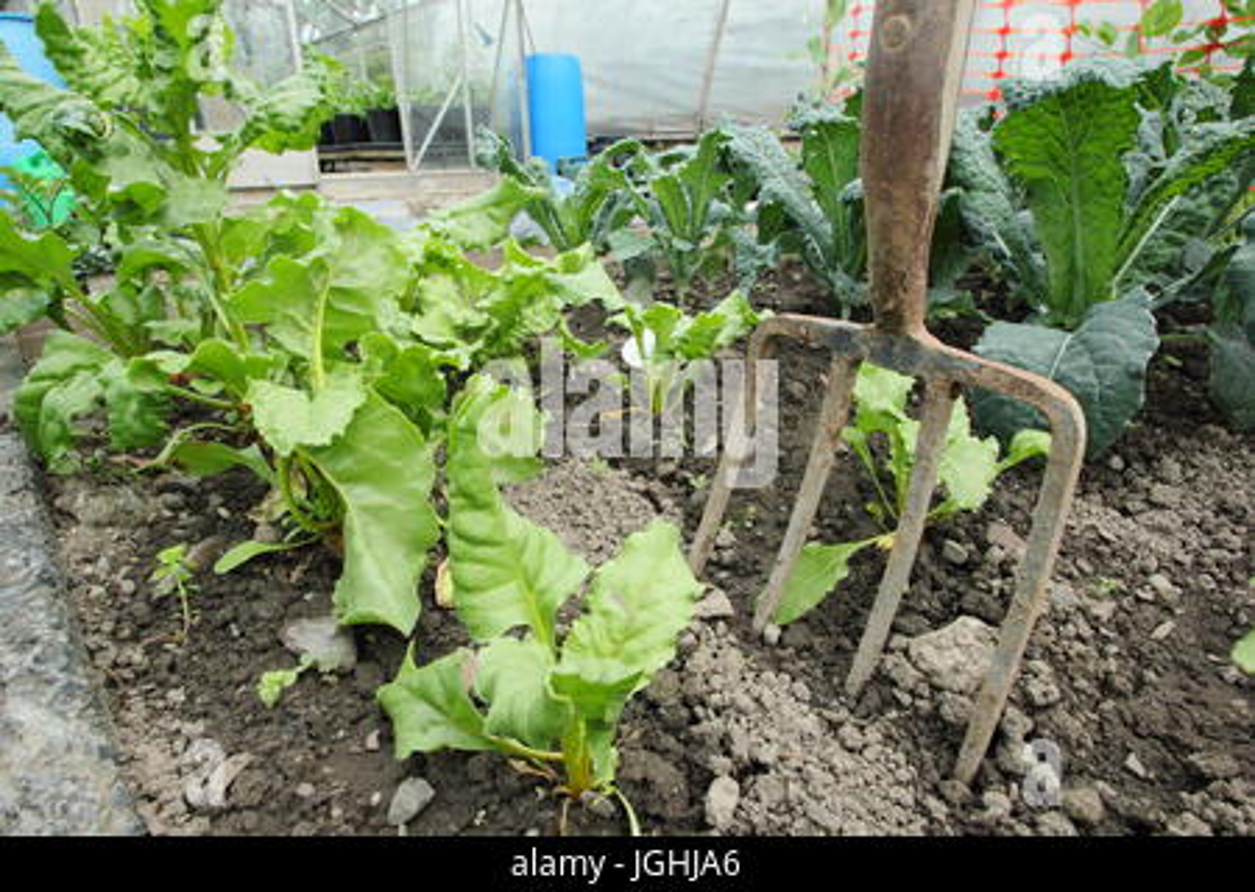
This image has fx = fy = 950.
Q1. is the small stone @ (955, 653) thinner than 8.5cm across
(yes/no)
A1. yes

